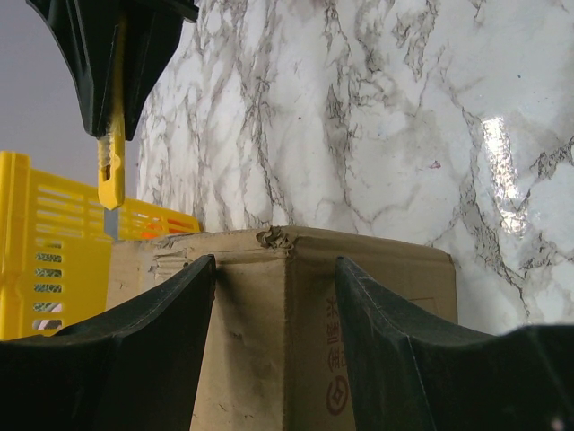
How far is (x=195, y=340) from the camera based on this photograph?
0.117 metres

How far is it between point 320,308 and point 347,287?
0.075 ft

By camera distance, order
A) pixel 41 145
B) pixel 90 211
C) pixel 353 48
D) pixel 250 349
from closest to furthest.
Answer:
pixel 250 349
pixel 353 48
pixel 90 211
pixel 41 145

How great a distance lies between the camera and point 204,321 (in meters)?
0.128

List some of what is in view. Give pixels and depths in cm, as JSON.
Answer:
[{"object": "box", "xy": [296, 323], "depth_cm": 12.6}]

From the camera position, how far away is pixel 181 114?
0.614 m

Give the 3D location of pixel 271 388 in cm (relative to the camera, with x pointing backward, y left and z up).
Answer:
(-12.5, 0.6, -6.0)

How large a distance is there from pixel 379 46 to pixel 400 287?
0.253 metres

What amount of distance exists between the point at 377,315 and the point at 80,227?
380mm

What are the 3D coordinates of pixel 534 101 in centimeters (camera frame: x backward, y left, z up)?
(-24.1, -17.1, 8.2)

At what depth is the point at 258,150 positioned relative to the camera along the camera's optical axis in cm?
44.9

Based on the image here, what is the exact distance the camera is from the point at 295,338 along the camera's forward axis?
12.5cm

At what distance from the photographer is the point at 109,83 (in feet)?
0.675

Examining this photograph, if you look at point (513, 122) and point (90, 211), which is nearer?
point (513, 122)

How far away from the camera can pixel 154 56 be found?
0.216 metres

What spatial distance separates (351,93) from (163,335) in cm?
32.4

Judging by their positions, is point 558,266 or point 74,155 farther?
point 74,155

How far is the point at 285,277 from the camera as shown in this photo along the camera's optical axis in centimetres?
12.6
